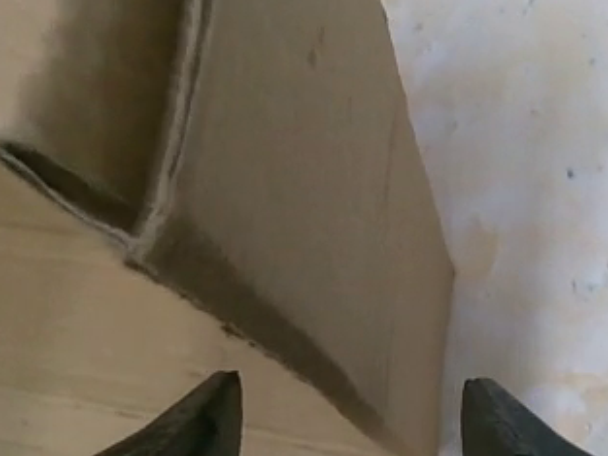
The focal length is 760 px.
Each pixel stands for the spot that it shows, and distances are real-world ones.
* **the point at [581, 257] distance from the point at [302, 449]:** 4 in
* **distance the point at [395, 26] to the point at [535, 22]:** 2 in
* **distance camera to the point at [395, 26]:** 10 in
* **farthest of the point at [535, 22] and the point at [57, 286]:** The point at [57, 286]
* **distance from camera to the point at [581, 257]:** 9 in
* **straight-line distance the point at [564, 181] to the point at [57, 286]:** 7 in
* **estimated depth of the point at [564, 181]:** 9 in
